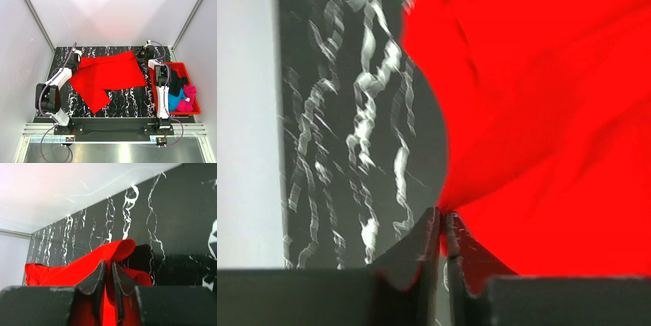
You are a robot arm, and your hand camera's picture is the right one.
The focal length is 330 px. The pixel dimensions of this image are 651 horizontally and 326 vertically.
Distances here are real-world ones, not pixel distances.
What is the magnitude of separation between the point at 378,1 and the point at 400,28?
35mm

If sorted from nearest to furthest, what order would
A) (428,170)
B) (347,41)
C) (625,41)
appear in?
(625,41), (428,170), (347,41)

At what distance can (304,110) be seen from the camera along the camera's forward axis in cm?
34.1

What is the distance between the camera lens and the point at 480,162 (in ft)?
0.837

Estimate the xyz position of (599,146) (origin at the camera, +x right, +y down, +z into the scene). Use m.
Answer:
(0.112, -0.011, 0.221)

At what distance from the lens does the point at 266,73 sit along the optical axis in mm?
363

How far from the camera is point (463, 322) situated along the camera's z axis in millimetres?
49

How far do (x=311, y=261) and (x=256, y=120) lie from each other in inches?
6.49

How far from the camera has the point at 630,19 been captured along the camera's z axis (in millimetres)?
207

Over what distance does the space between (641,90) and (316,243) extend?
1.036ft

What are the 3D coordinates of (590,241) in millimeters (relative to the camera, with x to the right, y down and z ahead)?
(109, 55, 225)

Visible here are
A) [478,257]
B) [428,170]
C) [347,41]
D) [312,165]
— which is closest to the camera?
[478,257]

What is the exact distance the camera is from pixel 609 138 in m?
0.219

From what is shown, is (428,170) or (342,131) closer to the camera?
(428,170)

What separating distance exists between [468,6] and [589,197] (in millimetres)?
162

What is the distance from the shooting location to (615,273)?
219 mm

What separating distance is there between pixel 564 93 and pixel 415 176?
0.136 metres

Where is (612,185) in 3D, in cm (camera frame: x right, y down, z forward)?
(12.1, 1.5, 21.9)

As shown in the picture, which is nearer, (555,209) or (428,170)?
(555,209)

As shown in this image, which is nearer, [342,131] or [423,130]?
[423,130]

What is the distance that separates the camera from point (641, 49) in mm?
207

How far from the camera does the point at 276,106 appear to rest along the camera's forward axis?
35.9 cm

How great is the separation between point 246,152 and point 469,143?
9.95 inches
